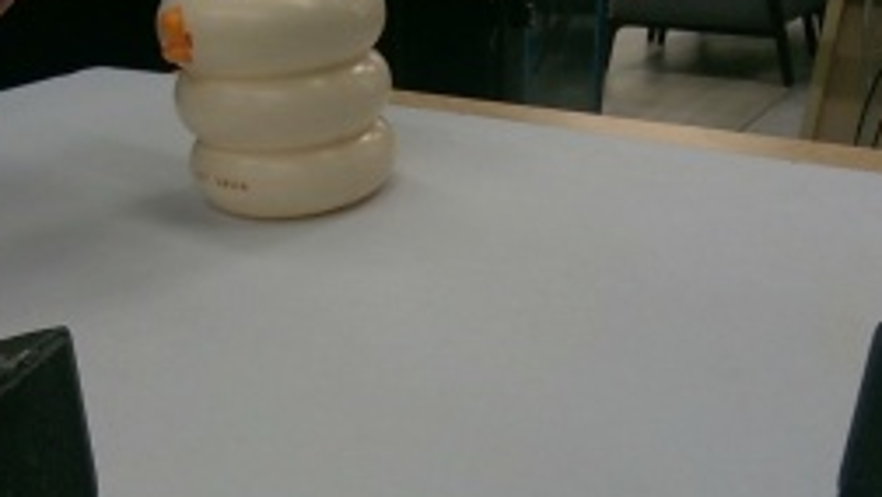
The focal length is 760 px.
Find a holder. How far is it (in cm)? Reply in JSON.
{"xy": [285, 96], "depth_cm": 32.6}
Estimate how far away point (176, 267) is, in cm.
32.9
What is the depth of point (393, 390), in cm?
24.2
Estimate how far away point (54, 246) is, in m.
0.358
